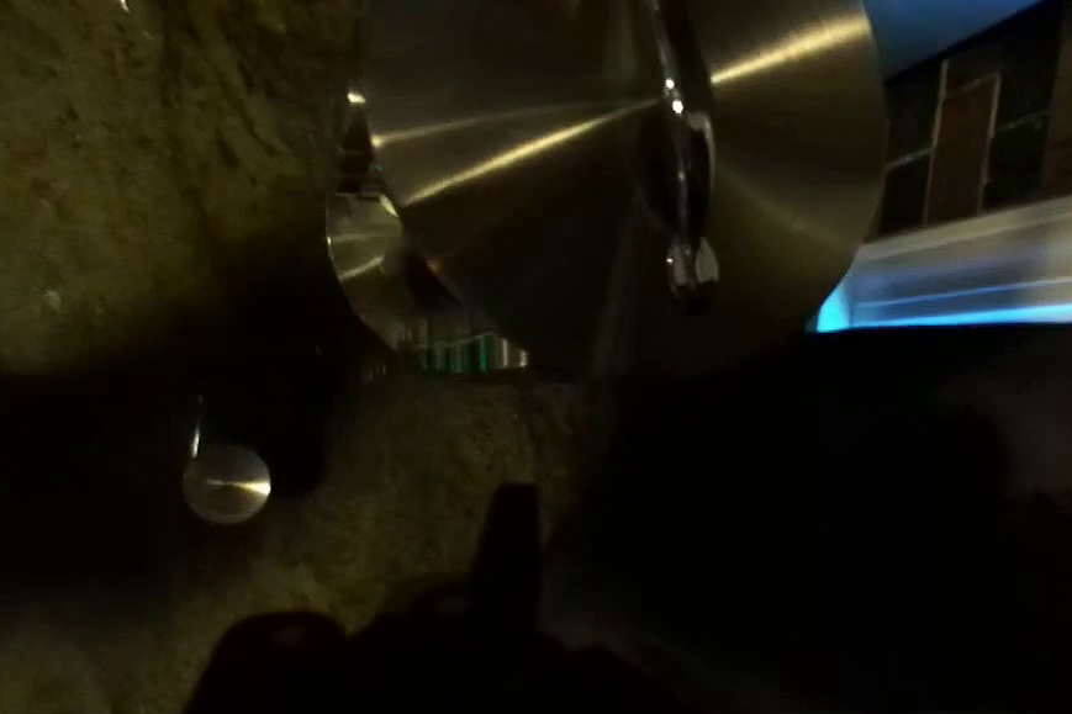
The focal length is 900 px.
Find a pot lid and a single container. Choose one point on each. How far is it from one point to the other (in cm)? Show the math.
Pot lid: at (552, 189), depth ≈ 29.0 cm
Single container: at (227, 482), depth ≈ 49.0 cm
Difference in the image plane ≈ 21.6 cm
Depth difference = 49.0 - 29.0 = 20.0 cm
Straight-line distance = √(difference in the image plane² + depth difference²) = √(21.6² + 20.0²) = 29.4 cm
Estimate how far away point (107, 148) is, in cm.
54.7
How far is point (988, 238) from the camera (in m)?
0.491
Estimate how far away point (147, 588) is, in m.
0.566
